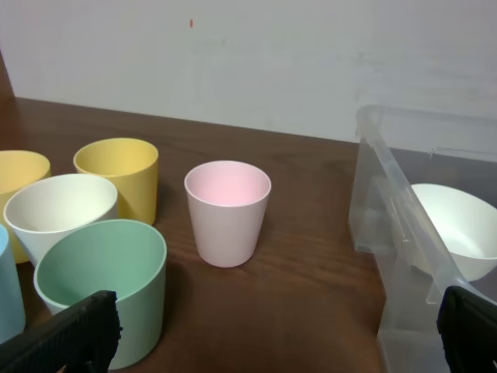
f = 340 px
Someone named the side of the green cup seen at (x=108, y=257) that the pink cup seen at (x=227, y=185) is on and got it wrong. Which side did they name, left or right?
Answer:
Left.
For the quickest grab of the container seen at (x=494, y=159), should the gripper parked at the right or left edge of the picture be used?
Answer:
Right.
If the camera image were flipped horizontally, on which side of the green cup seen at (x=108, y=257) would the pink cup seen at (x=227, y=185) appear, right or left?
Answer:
Left.
